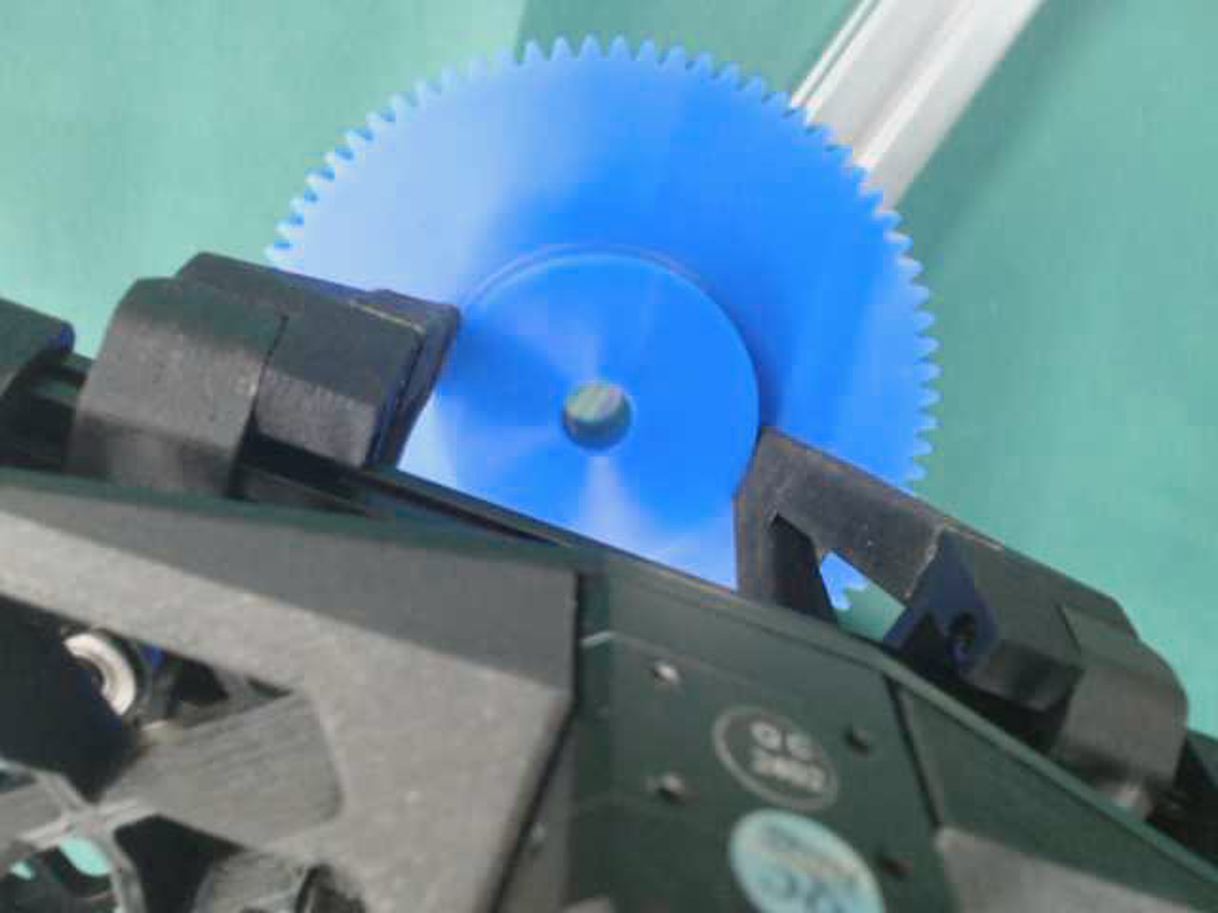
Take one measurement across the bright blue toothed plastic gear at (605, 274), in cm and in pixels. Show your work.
Physical size ≈ 6.9 cm
Endpoints: (474, 64), (737, 484)
Size in the image = √((737 − 474)² + (484 − 64)²) = 496 px
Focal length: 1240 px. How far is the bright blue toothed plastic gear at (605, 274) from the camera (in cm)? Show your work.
Distance = focal length × physical size / size in the image = 1240 × 6.9 / 496 = 17.2 cm
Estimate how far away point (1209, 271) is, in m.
0.287
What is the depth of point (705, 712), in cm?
9.3
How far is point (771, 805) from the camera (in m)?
0.086
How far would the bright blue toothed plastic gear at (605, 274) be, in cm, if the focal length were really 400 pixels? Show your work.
Distance = focal length × physical size / size in the image = 400 × 6.9 / 496 = 5.6 cm
